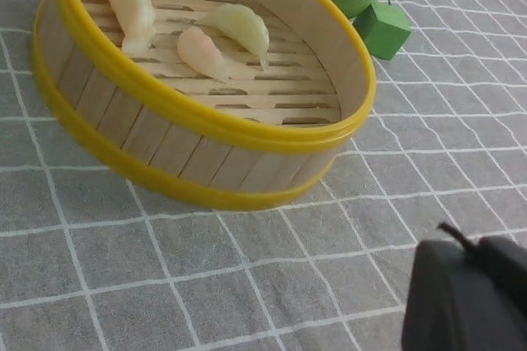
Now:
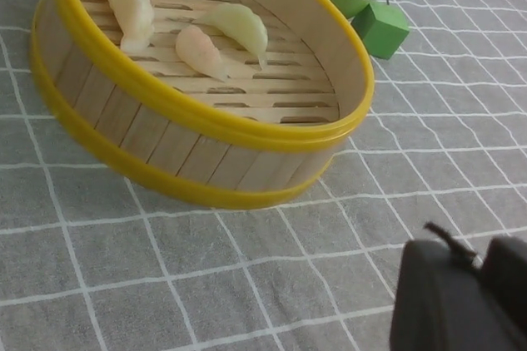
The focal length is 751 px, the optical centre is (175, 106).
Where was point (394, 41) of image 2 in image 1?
[395, 41]
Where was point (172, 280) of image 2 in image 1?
[174, 282]
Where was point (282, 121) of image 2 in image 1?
[284, 122]
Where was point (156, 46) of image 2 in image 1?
[158, 47]
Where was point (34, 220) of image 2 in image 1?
[36, 223]
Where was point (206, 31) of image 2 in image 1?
[208, 32]
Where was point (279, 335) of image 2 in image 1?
[281, 337]
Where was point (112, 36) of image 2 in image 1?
[114, 37]
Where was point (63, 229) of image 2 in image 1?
[65, 232]
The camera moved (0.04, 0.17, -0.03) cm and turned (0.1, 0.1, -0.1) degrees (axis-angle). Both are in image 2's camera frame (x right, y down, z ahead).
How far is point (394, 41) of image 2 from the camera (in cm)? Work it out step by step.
Same point in image 1: (395, 41)
Lens distortion: small
Without the rotation = (395, 41) rotated by (-0.1, -0.1, 0.1) degrees = (394, 43)
Disparity in y = 43 - 41 = 2 px, too small to triangulate
Depth: about 63.8 cm
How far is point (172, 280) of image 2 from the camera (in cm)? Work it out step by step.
Same point in image 1: (174, 282)
Lens distortion: small
Without the rotation = (174, 282) rotated by (-0.1, -0.1, 0.1) degrees = (172, 283)
Disparity in y = 283 - 280 = 3 px, too small to triangulate
Depth: about 41.3 cm
